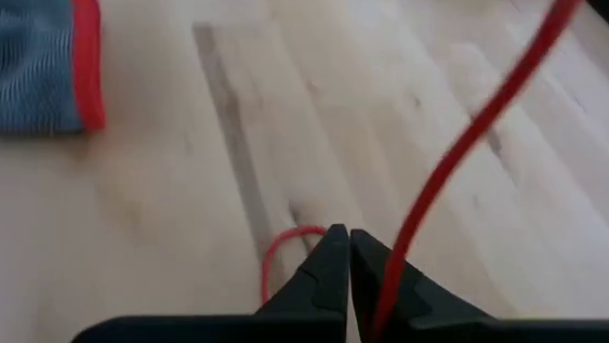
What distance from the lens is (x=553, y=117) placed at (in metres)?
0.21

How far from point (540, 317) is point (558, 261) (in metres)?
0.03

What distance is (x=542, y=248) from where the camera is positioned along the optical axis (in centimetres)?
15.2

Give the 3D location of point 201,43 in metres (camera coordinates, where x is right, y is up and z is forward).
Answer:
(-0.047, 0.059, 0.164)

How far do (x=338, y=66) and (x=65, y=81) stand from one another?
0.385 ft

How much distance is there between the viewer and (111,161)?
0.12m

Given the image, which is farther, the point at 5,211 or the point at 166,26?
the point at 166,26

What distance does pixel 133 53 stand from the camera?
15.2 cm

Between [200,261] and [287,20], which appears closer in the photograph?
[200,261]

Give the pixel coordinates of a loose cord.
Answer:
(477, 136)

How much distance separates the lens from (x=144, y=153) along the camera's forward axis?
129mm

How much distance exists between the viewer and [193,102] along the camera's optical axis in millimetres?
146

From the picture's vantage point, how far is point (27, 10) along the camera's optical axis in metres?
0.13

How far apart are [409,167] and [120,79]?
12.7cm

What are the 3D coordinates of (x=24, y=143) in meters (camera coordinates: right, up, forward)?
(-0.094, 0.009, 0.120)

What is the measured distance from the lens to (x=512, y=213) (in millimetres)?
158

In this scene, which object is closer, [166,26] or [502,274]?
[502,274]

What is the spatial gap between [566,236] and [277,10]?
0.18m
